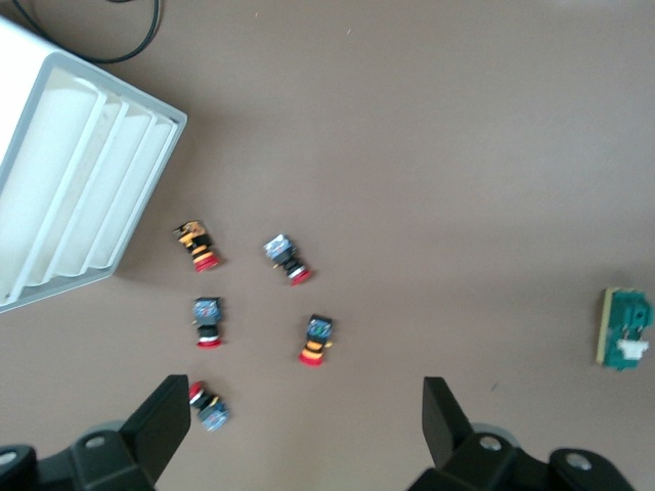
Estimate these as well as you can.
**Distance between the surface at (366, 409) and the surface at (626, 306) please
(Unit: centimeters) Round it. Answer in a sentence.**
The segment joining the surface at (366, 409) and the surface at (626, 306) has a length of 43 cm.

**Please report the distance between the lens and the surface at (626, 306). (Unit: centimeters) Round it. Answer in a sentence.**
The surface at (626, 306) appears at a camera distance of 58 cm.

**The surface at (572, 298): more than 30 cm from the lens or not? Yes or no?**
yes

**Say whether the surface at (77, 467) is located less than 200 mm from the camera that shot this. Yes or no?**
yes

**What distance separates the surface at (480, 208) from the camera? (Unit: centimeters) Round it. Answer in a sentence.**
The surface at (480, 208) appears at a camera distance of 61 cm.

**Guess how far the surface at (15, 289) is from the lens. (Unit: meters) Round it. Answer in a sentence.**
From the lens, the surface at (15, 289) is about 0.43 m away.

